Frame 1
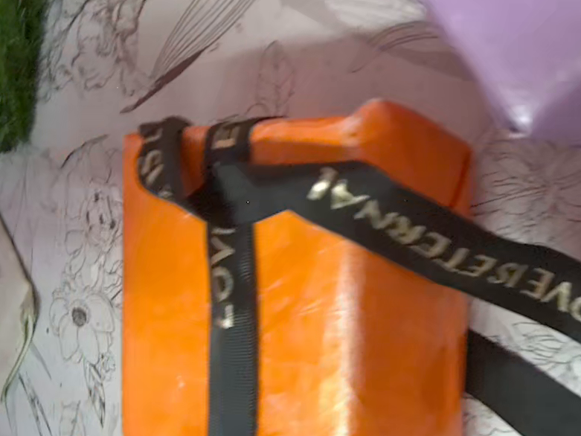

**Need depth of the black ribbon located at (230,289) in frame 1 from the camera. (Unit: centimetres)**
18

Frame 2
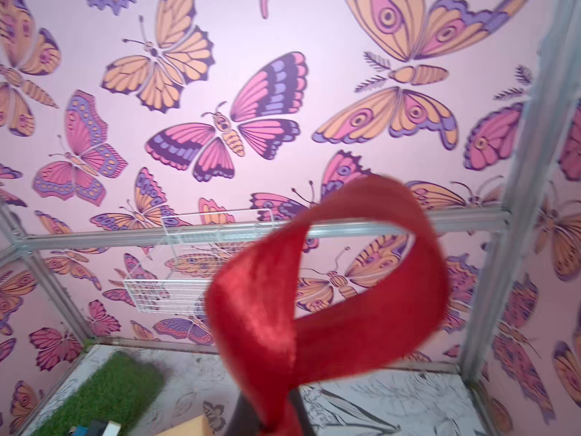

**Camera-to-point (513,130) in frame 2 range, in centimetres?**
41

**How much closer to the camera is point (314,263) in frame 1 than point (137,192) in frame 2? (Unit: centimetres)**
41

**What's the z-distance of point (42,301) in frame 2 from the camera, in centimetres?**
72

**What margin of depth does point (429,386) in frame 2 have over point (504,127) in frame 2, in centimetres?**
21

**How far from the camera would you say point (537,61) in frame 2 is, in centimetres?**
38

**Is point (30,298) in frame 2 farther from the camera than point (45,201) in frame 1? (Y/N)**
Y.

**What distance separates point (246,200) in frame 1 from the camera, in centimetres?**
17

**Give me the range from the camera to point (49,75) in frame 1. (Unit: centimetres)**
47

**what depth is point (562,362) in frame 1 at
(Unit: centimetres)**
18

